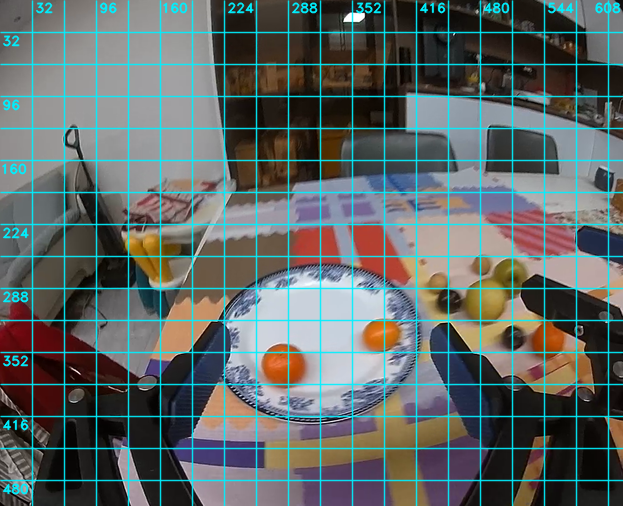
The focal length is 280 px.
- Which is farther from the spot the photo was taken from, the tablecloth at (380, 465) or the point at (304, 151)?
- the point at (304, 151)
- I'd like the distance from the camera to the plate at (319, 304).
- roughly 328 millimetres
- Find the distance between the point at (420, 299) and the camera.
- roughly 321 millimetres
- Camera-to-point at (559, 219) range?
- roughly 449 millimetres
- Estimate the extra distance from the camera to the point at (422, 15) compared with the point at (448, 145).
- roughly 339 millimetres
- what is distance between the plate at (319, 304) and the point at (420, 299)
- roughly 122 millimetres
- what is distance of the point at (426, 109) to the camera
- roughly 1071 millimetres
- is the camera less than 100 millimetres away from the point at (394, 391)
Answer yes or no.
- no
